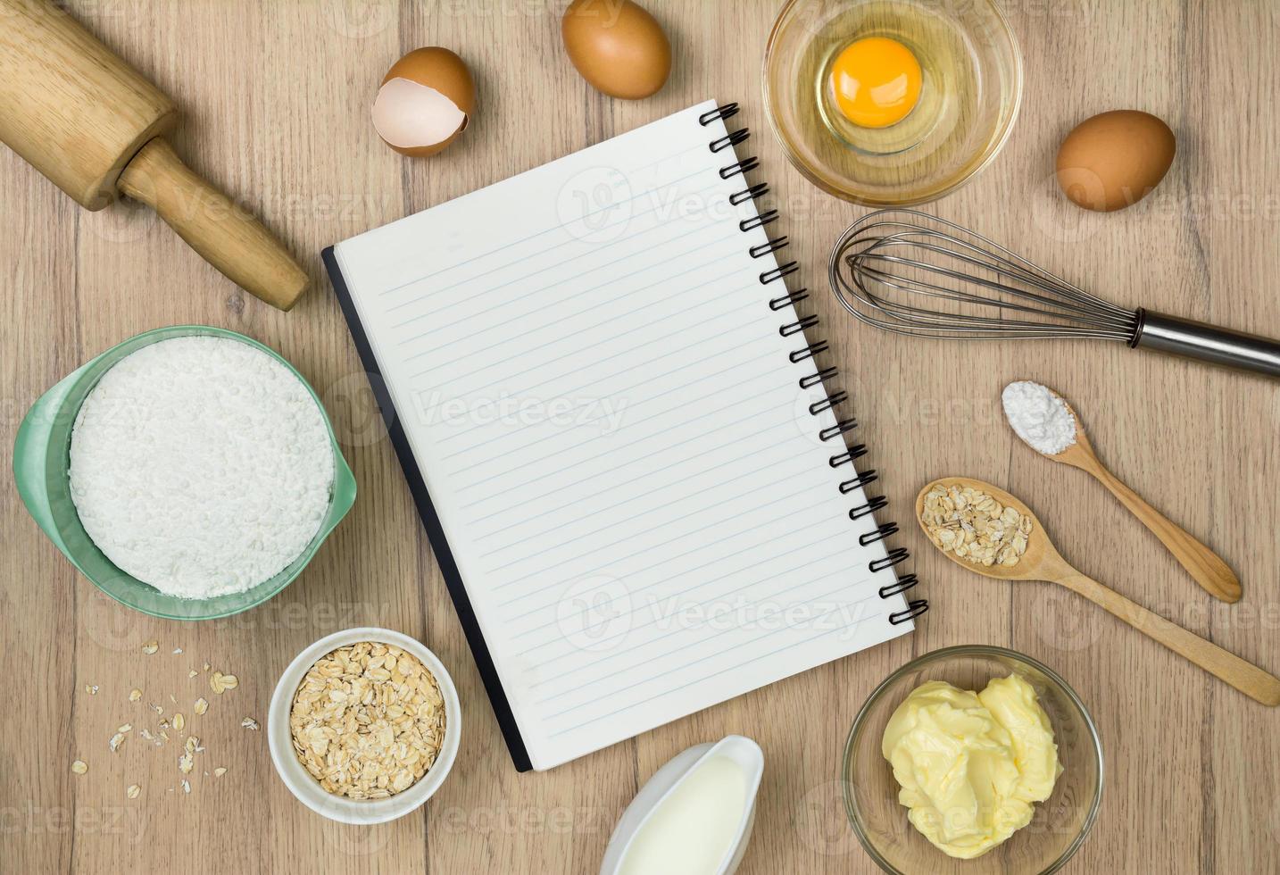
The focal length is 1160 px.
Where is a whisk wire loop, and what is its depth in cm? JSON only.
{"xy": [959, 285], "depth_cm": 55.7}
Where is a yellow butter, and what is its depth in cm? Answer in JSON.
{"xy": [972, 762], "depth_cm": 50.7}
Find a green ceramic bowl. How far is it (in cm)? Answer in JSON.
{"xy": [62, 512], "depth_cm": 49.9}
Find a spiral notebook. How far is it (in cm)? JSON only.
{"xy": [621, 436], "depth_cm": 54.3}
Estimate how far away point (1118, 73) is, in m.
0.56
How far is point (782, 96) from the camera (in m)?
0.55
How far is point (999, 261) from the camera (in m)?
0.56
